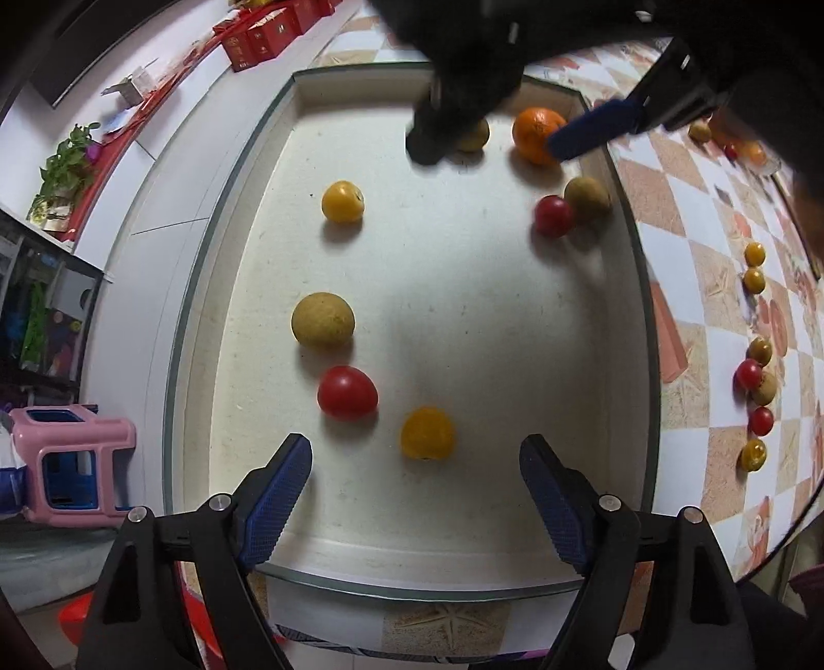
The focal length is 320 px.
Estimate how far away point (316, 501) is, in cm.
13.1
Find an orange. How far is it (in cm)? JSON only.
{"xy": [538, 134], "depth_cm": 13.9}
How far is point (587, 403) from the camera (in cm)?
13.7
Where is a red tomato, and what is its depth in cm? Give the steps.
Location: (346, 391)
Endpoints: (317, 392), (378, 394)
Apparent size = sqrt((378 - 317)^2 + (394 - 392)^2) = 61 px
True size: about 2.4 cm
Depth = focal length * true size / apparent size = 320 * 2.4 / 61 = 12.6 cm
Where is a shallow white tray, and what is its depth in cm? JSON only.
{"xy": [204, 268], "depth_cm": 12.6}
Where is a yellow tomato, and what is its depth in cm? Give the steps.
Location: (427, 433)
Endpoints: (400, 433), (455, 433)
Apparent size = 455 - 400 = 55 px
True size: about 2.2 cm
Depth = focal length * true size / apparent size = 320 * 2.2 / 55 = 12.8 cm
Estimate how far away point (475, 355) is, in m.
0.142
